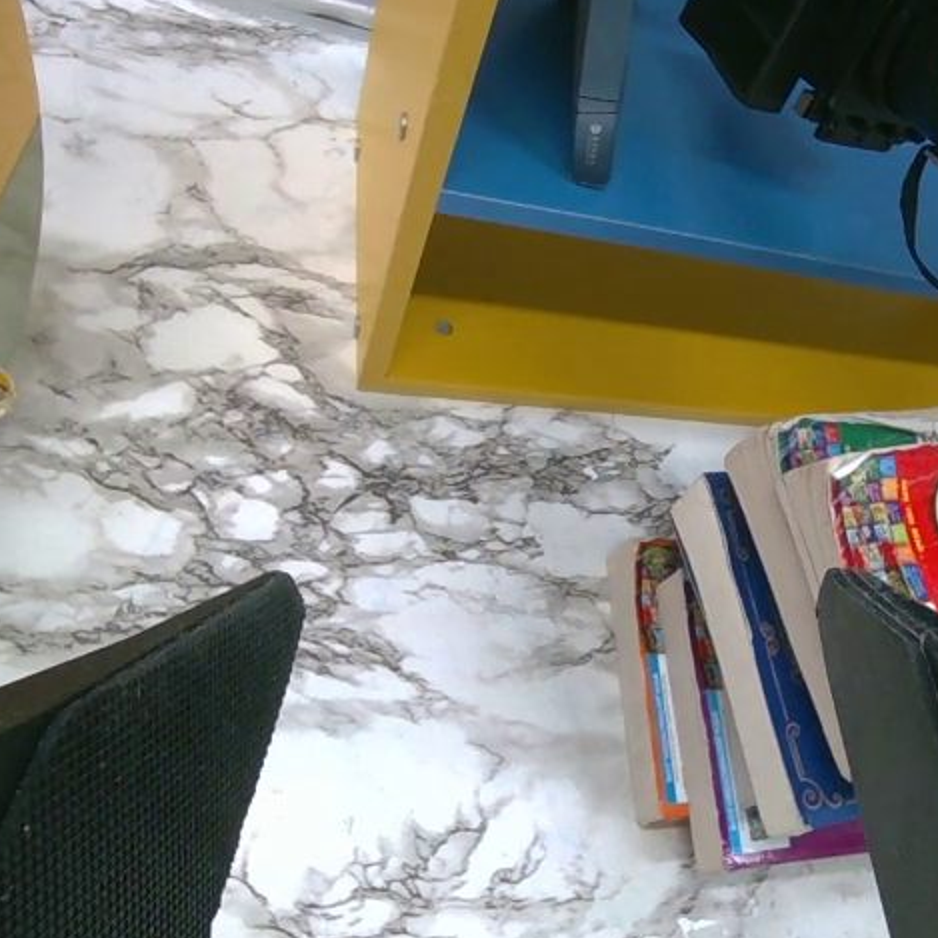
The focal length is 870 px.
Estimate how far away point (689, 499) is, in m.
0.378
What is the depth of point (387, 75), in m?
0.402
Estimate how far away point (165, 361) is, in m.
0.409
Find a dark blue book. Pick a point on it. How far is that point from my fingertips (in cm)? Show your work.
Where the fingertips would meet: pixel (557, 588), depth ≈ 14.9 cm
Dark blue book: pixel (801, 791), depth ≈ 32.2 cm
Forward = object depth - fingertip depth = 32.2 - 14.9 = 17.3 cm
Right of the fingertips ≈ 8.2 cm
Down from the fingertips ≈ 9.7 cm
Distance = √(forward² + right² + down²) = √(17.3² + 8.2² + 9.7²) = 21.5 cm
